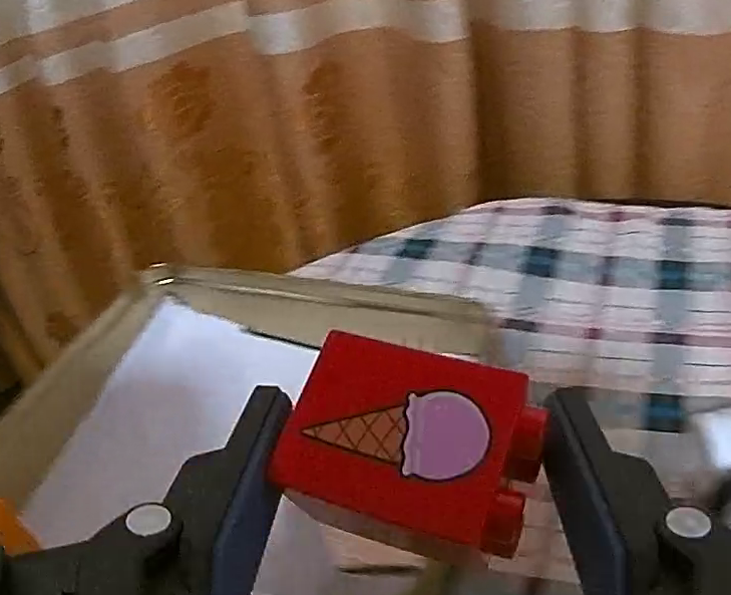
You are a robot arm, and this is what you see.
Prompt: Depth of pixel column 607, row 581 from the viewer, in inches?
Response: 2.9 inches from the camera.

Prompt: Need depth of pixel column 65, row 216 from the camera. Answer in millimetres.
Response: The depth is 826 millimetres.

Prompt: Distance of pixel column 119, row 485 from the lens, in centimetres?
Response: Roughly 26.6 centimetres from the viewpoint.

